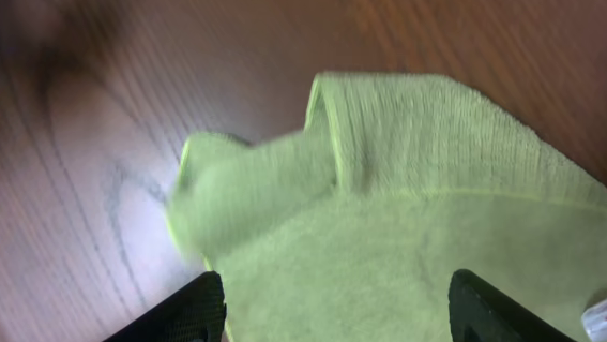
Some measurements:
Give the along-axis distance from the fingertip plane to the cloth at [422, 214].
147 millimeters

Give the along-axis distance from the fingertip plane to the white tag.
107 millimeters

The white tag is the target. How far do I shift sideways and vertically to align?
right by 191 millimeters and down by 129 millimeters

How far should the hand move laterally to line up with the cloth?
right by 66 millimeters

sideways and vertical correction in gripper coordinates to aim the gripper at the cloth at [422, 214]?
right by 66 millimeters and down by 65 millimeters

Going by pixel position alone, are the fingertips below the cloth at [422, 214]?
yes

